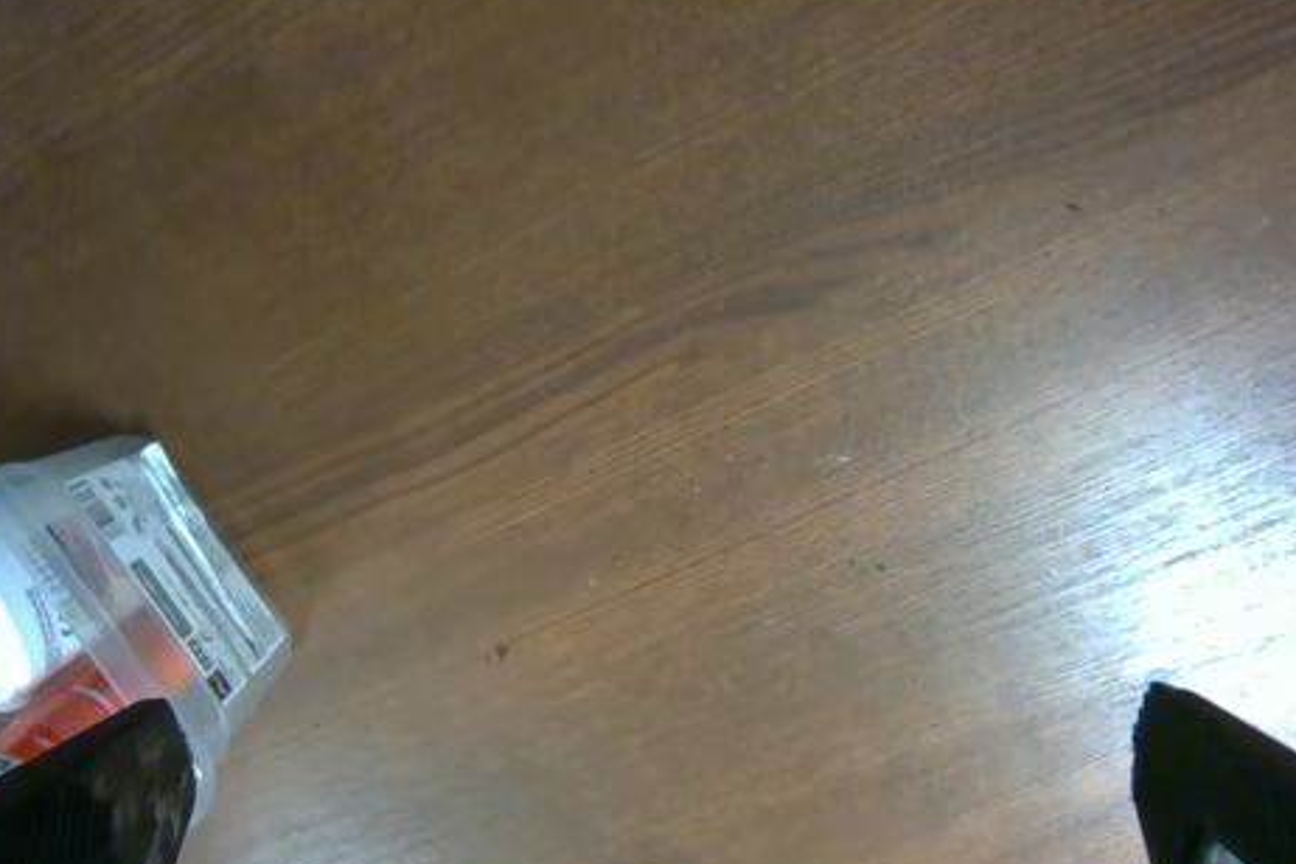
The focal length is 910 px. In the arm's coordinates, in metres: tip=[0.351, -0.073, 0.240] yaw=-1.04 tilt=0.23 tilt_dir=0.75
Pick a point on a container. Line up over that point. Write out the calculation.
Container: at (26, 573)
Spot straight below the gripper: (665, 377)
Error right in the image ≈ -0.183 m
Error up in the image ≈ -0.045 m
Image right, in the arm's axes = (cos(yaw), sin(yaw)) = (cos(-1.04), sin(-1.04)) = (0.506, -0.862)
Image up, in the arm's axes = (-sin(yaw), cos(yaw)) = (0.862, 0.506)
Move = error right * image right + error up * image up = -0.183 * (0.506, -0.862) + (-0.045) * (0.862, 0.506) = (-0.131, 0.135) m
New position = tip + move = (0.351, -0.073) + (-0.131, 0.135) = (0.220, 0.062) m
Distance to move = sqrt((-0.131)^2 + 0.135^2) = 0.188 m
Already lined up (within 0.02 m)? 0.188 >= 0.02, so no
